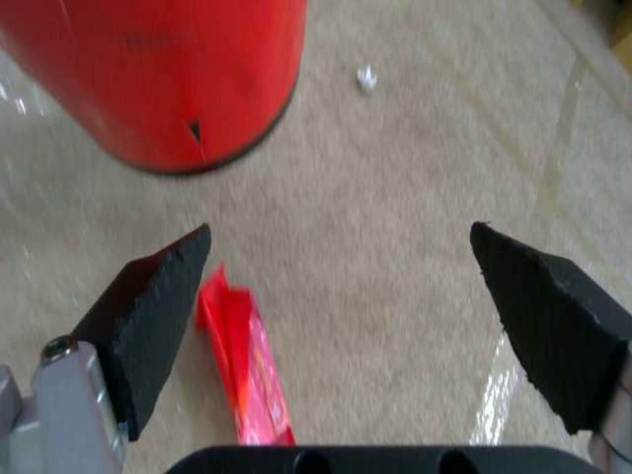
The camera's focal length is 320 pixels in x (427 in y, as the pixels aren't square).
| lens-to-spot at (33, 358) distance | 25.0cm. |
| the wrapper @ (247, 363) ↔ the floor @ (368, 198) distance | 25.1cm. |
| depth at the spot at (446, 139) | 57.0cm. |
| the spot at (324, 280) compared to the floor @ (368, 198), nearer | The spot at (324, 280). |
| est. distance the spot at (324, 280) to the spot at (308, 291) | 2.4cm. |
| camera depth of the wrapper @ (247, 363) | 27.3cm. |
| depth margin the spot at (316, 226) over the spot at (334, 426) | 7.2cm. |
